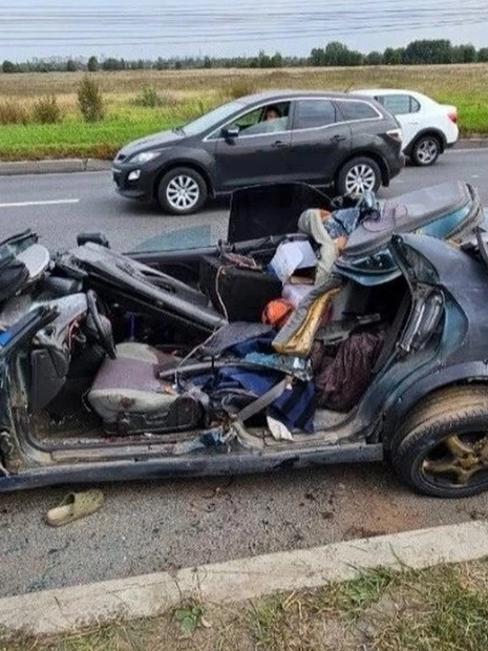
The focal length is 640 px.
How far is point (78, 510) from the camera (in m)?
2.94
